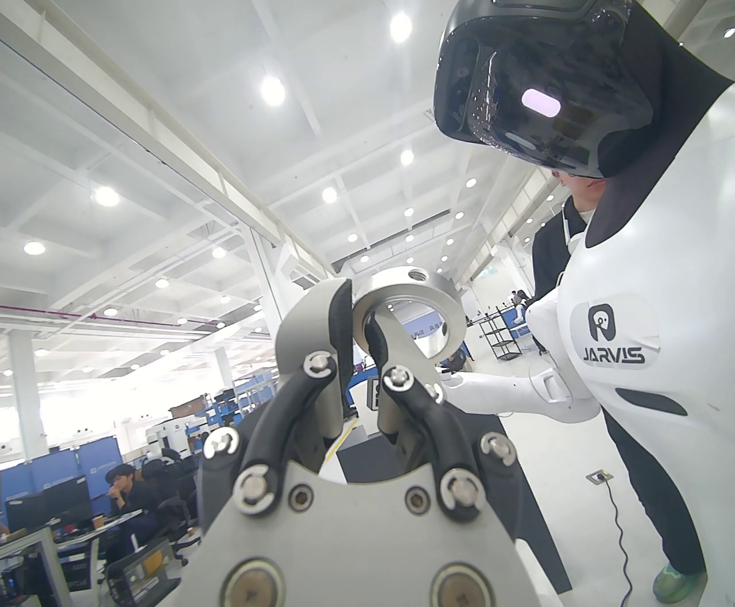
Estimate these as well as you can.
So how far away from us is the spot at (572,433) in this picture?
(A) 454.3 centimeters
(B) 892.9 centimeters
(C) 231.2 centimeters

(C) 231.2 centimeters

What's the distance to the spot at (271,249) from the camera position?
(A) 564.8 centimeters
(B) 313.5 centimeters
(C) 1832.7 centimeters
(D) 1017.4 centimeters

(A) 564.8 centimeters

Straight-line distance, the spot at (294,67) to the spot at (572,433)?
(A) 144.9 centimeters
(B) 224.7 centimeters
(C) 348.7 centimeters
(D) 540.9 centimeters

(D) 540.9 centimeters

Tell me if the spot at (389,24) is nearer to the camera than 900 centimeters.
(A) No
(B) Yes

(B) Yes

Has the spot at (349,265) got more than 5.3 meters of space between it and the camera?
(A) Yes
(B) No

(A) Yes

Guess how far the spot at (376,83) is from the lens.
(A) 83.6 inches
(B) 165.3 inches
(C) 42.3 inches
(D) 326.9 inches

(B) 165.3 inches

